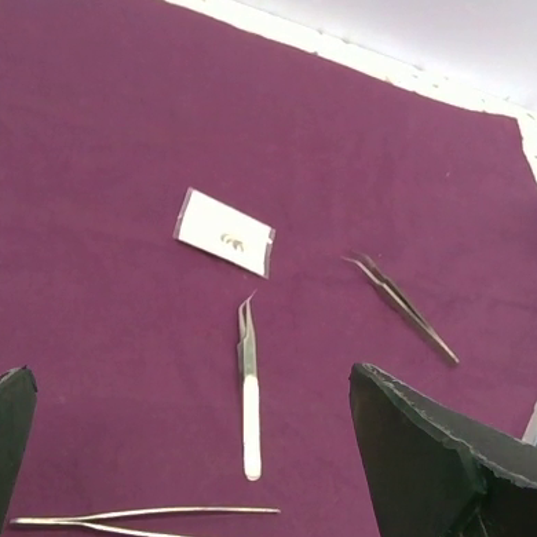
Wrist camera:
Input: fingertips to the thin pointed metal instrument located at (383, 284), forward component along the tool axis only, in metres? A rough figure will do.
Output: 0.19 metres
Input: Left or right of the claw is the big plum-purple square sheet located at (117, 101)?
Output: left
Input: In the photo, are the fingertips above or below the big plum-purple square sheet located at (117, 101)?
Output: below
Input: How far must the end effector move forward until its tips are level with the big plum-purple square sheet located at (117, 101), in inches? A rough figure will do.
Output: 12 inches
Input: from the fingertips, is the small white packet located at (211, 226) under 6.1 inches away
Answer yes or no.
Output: no
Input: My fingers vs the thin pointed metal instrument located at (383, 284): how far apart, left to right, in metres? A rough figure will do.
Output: 0.13 metres right
